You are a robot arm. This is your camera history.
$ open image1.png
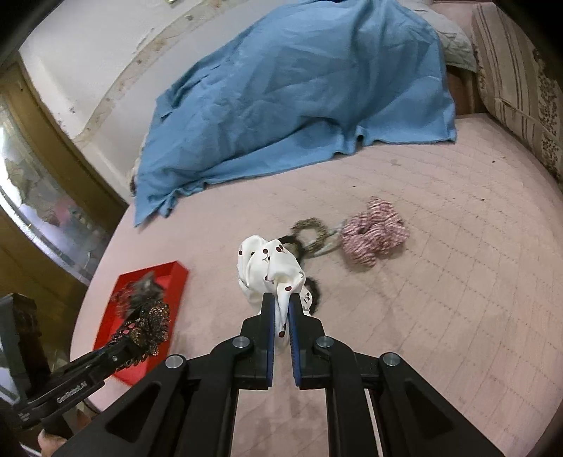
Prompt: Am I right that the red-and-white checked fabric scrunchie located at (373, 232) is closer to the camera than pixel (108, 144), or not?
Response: yes

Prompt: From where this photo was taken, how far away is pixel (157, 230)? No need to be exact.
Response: 22 in

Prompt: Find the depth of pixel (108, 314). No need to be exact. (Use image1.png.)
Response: 14 in

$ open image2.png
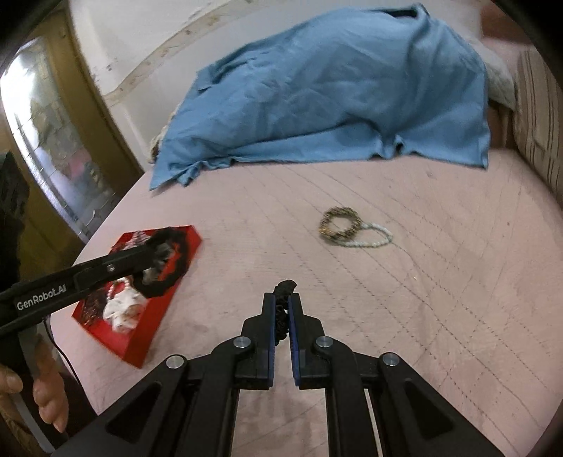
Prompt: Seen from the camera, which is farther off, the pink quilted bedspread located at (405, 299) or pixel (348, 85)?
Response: pixel (348, 85)

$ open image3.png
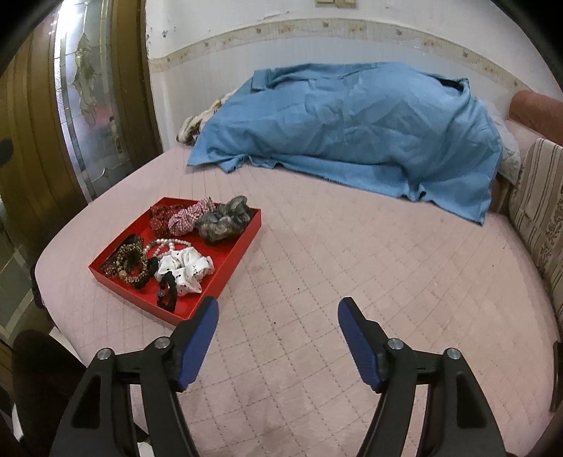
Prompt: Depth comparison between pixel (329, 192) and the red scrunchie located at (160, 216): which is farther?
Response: pixel (329, 192)

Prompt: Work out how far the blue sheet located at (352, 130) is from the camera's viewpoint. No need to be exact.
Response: 19 in

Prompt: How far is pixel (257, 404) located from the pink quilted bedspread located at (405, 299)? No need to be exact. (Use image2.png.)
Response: 7 in

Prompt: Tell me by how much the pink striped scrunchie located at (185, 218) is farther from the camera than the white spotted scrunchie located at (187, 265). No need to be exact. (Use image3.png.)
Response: 3 in

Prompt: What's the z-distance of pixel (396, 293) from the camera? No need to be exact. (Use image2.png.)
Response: 8 in

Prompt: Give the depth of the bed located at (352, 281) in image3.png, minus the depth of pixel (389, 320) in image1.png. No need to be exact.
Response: 4 in

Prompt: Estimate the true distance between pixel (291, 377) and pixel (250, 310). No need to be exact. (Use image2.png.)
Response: 4 in

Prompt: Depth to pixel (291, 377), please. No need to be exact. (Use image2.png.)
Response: 7 in

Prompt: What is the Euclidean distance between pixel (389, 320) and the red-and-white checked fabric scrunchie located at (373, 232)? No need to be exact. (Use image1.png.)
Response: 4 in

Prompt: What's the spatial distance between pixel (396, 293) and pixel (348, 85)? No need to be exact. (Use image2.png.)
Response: 16 in

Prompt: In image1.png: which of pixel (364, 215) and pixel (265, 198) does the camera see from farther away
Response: pixel (265, 198)

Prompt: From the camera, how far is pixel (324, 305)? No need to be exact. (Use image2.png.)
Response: 9 in

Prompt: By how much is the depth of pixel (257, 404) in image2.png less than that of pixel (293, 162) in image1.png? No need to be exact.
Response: 11 in

